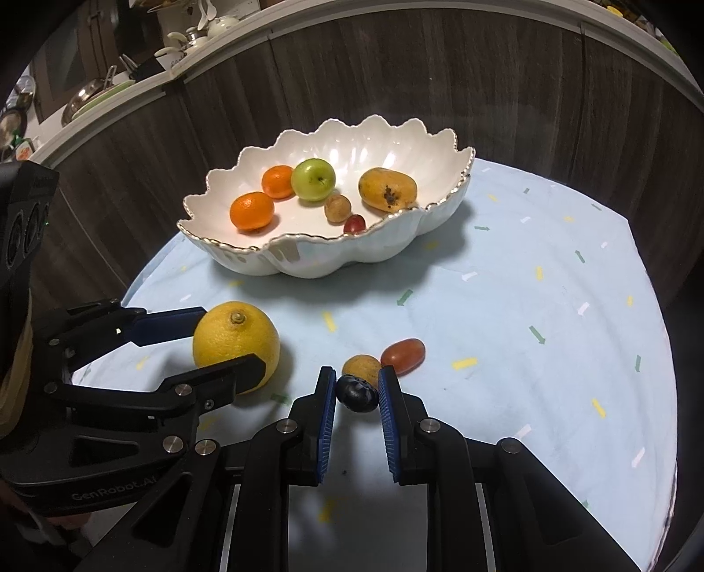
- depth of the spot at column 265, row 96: 18 in
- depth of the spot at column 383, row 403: 4 in
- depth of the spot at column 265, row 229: 10 in
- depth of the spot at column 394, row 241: 6 in
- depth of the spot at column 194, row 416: 3 in
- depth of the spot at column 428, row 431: 3 in
